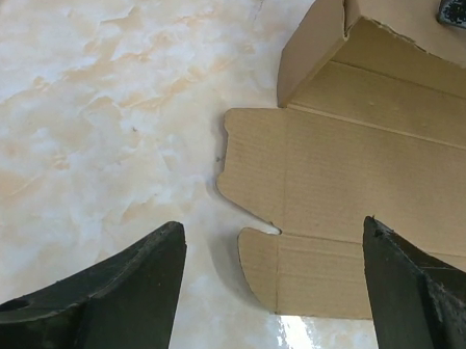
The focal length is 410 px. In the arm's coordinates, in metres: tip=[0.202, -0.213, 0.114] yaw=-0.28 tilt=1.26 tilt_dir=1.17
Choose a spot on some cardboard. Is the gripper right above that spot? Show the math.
Cardboard: at (392, 97)
Where the gripper would land: (211, 268)
Offset right in the image ≈ 0.137 m
Offset up in the image ≈ 0.142 m
Image right, in the arm's axes = (cos(yaw), sin(yaw)) = (cos(-0.28), sin(-0.28)) = (0.961, -0.276)
Image up, in the arm's axes = (-sin(yaw), cos(yaw)) = (0.276, 0.961)
Move = offset right × image right + offset up × image up = 0.137 × (0.961, -0.276) + 0.142 × (0.276, 0.961) = (0.171, 0.099) m
Goal = tip + move = (0.202, -0.213) + (0.171, 0.099) = (0.373, -0.114) m
Length of the move = √(0.171² + 0.099²) = 0.198 m
Lined up (within 0.02 m)? 0.198 ≥ 0.02, so no
